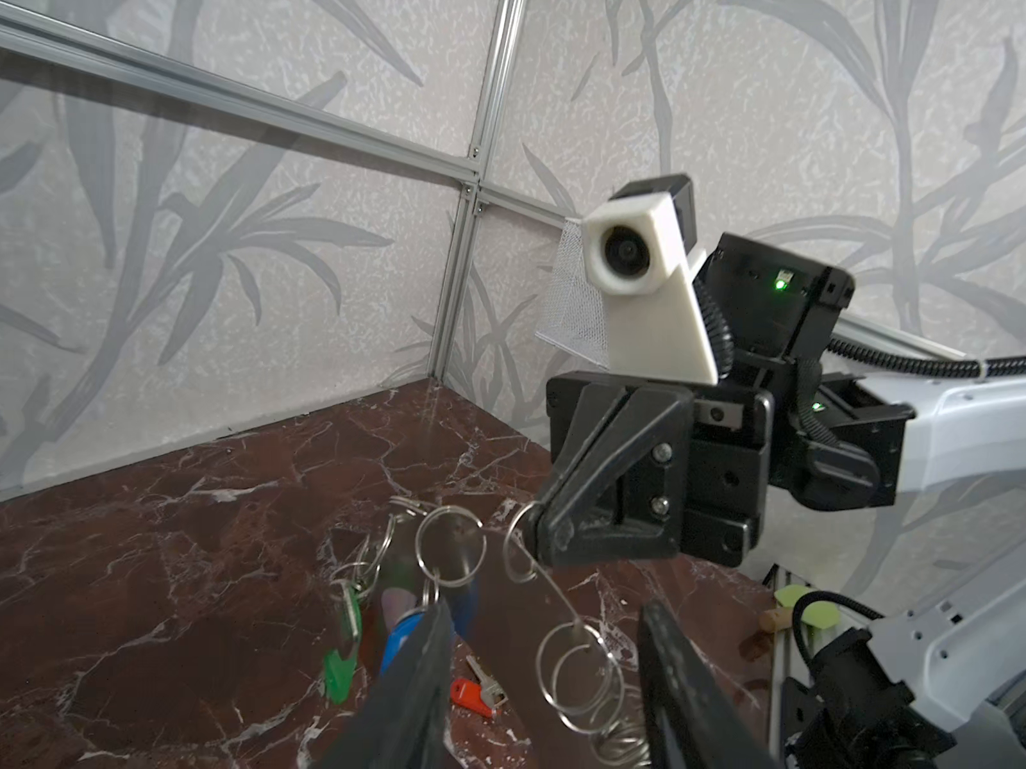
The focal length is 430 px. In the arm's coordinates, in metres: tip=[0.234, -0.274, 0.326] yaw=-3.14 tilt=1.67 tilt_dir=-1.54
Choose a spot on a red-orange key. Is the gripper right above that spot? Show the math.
Red-orange key: at (472, 693)
Spot straight below the gripper: below the image
Gap right in the image: about 0.027 m
Gap up in the image: about 0.204 m
Image right, in the arm's axes = (cos(yaw), sin(yaw)) = (cos(-3.14), sin(-3.14)) = (-1.000, -0.002)
Image up, in the arm's axes = (-sin(yaw), cos(yaw)) = (0.002, -1.000)
Move = gap right * image right + gap up * image up = 0.027 * (-1.000, -0.002) + 0.204 * (0.002, -1.000) = (-0.027, -0.204) m
Target = tip + move = (0.234, -0.274) + (-0.027, -0.204) = (0.207, -0.478) m
Distance to move = sqrt((-0.027)^2 + (-0.204)^2) = 0.206 m
Lined up (within 0.02 m)? 0.206 >= 0.02, so no
